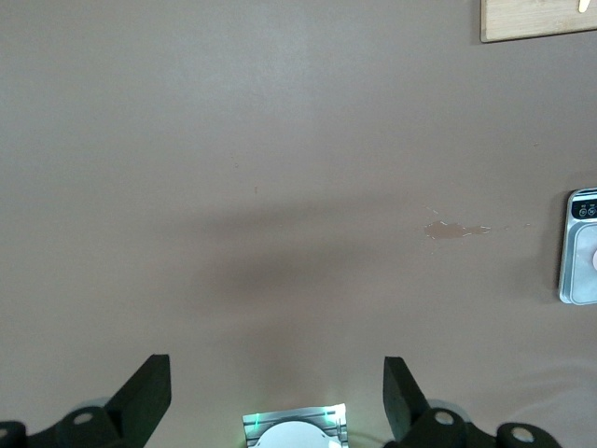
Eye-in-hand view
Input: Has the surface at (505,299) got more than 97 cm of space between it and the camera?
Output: no
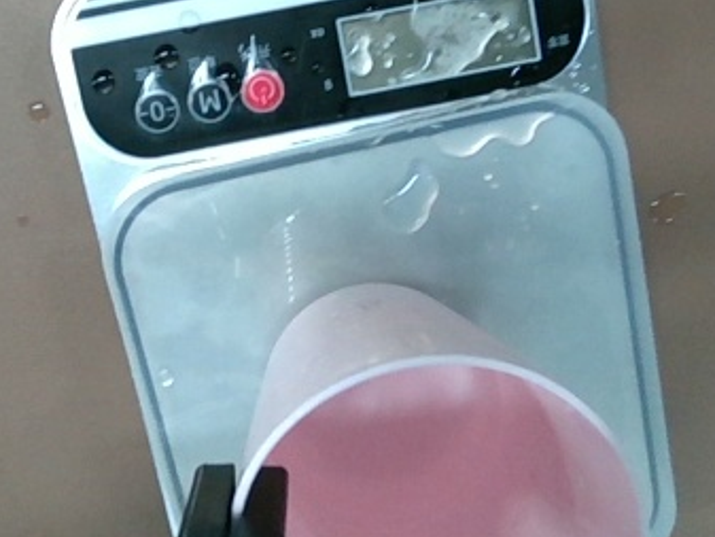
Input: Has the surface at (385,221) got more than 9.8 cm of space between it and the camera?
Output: yes
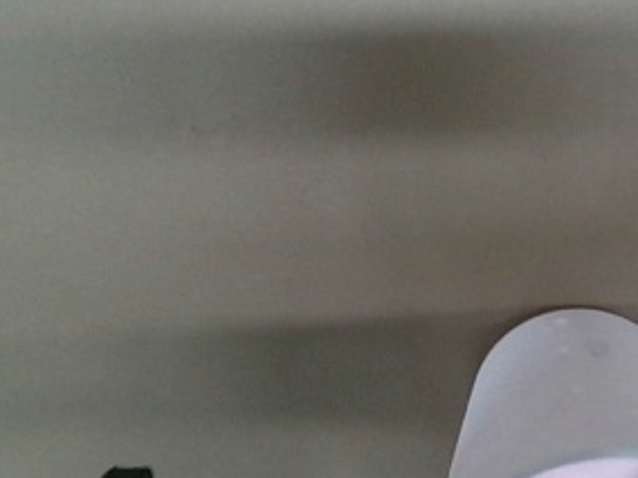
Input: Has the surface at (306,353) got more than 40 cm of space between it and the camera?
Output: no
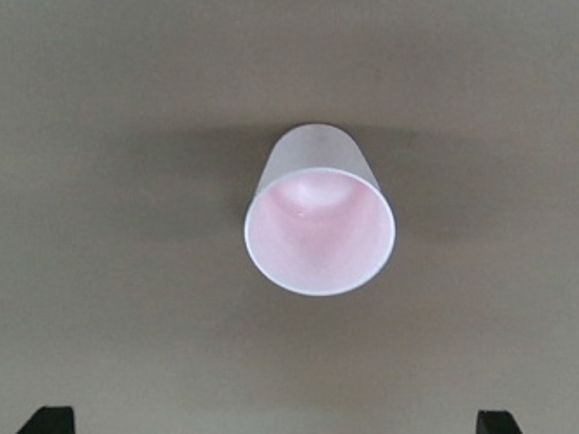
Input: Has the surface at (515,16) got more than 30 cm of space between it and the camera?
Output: yes
